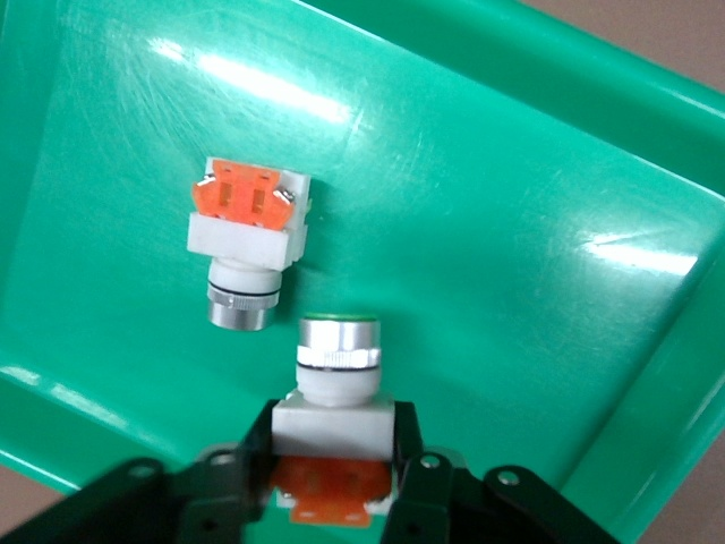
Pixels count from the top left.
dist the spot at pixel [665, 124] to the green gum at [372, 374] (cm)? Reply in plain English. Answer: I can't find the green gum in this picture.
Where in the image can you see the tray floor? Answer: [487, 204]
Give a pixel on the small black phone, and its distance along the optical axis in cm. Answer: I don't see any small black phone in this image.
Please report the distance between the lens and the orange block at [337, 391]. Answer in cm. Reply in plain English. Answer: 12.9 cm from the camera.
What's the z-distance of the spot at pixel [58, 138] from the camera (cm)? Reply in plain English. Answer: Maybe 18.4 cm.
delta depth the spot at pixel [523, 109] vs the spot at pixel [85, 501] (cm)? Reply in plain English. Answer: It's 6.5 cm farther away.
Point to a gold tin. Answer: There isn't a gold tin in this view.
